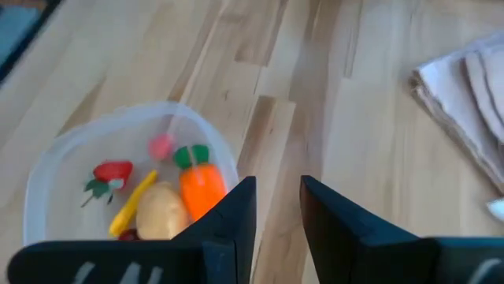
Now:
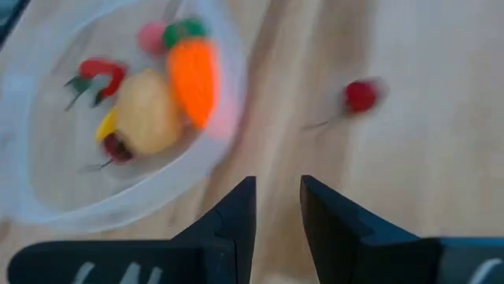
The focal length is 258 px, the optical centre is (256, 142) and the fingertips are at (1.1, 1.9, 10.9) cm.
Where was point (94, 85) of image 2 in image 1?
[109, 187]
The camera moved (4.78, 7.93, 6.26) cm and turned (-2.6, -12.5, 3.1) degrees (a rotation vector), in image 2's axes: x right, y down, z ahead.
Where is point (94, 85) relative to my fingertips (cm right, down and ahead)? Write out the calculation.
Same point in image 1: (109, 187)
Lens distortion: small
Corrected for the turn = (109, 187) rotated by (2.6, 12.5, -3.1) degrees = (179, 177)
Shift in y = 177 - 85 = 92 px
Pixels from centre = 177 - 142 = 35 px
Depth = (focal length * move down - pixels from centre * move ahead) / shift = (258 * 7.93 - 35 * 6.26) / 92 = (2045.94 - 219.1) / 92 = 1826.84 / 92 = 19.9 cm
Right of the camera ≈ -12.7 cm
Down from the camera ≈ -4.5 cm
Offset = (right, down, depth) - fingertips = (-12.7, -4.5, 19.9) - (1.1, 1.9, 10.9) = (-13.8, -6.4, 9.0) cm
Would the fingertips close on that exact spot? no
